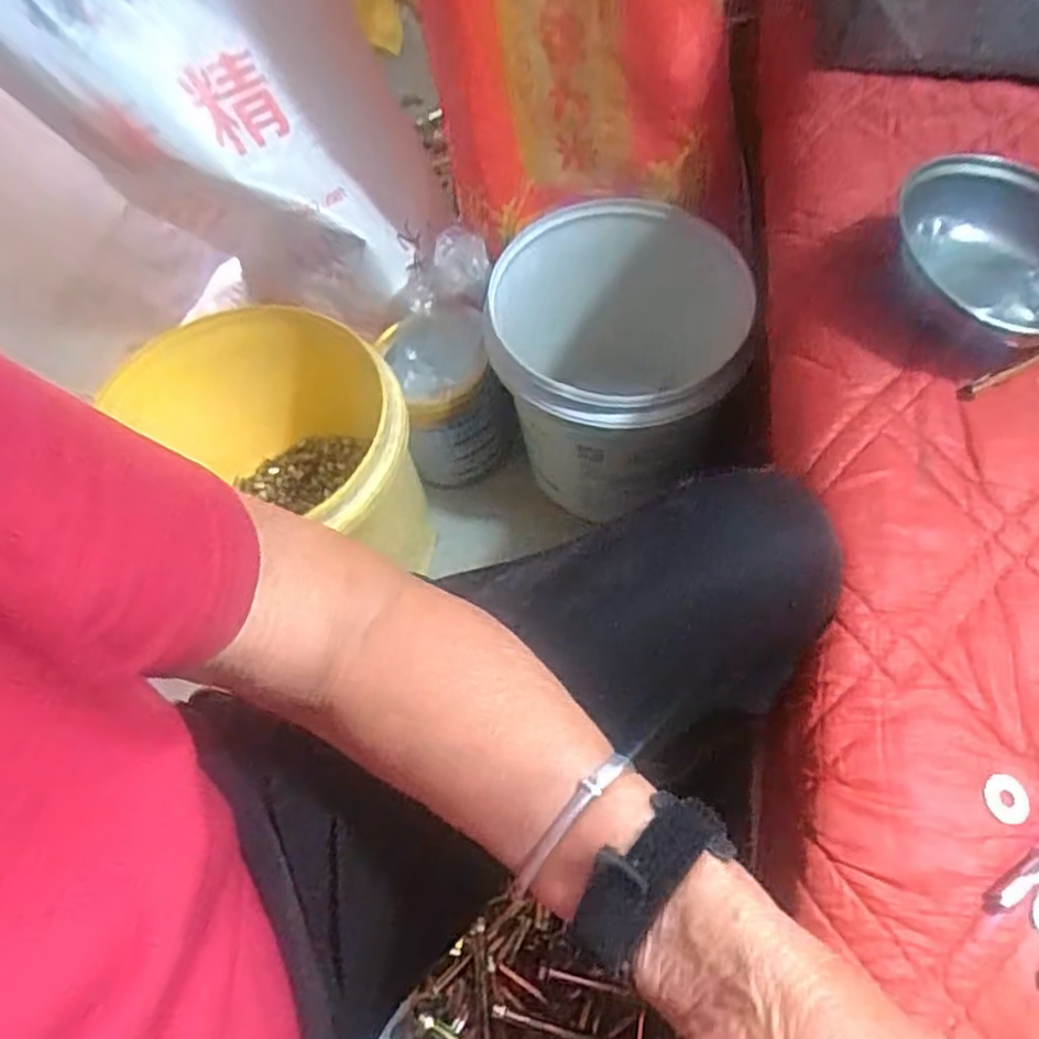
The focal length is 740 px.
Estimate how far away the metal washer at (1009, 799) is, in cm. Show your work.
Edges: (1006, 774), (1006, 824)
True size ≈ 2.3 cm
Size in the image = 824 − 774 = 50 px
Distance from the camera = focal length × true size ÷ size in the image = 740 × 2.3 ÷ 50 = 34.0 cm
